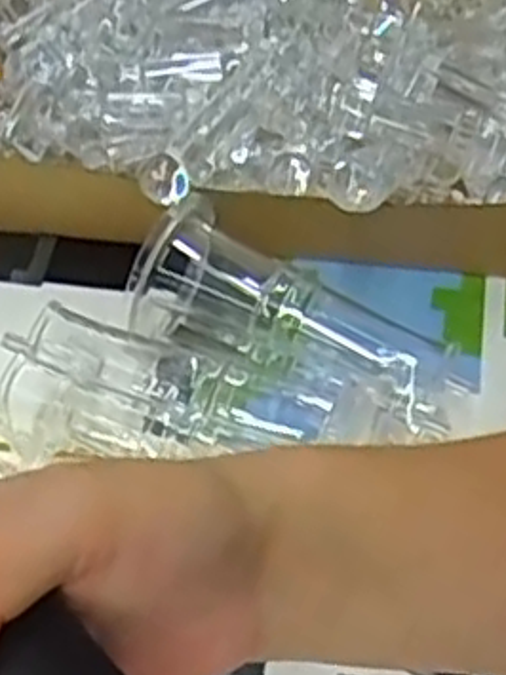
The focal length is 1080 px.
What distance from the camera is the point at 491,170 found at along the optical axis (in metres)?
0.446

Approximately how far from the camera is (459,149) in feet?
1.439

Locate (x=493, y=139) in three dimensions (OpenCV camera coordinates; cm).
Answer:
(9.8, -8.1, 43.9)

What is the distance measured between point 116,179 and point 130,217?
0.081 feet

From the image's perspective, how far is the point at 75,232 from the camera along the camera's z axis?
499 millimetres

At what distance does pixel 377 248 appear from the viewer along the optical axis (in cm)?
47.0

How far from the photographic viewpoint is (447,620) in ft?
0.984

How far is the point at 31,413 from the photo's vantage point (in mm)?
404

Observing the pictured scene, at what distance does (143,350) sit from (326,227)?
0.100 meters

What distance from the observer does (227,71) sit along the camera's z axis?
1.543 ft

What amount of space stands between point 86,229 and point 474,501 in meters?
0.246

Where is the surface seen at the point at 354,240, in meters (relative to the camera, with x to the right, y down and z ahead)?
(0.044, -0.042, 0.468)

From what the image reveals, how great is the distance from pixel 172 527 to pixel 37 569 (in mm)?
36

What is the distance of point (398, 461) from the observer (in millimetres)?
317

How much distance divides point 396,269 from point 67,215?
150mm

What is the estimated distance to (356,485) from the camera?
29.0 cm

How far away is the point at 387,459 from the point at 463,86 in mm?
201

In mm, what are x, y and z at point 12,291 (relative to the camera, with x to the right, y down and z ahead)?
(-107, -20, 485)
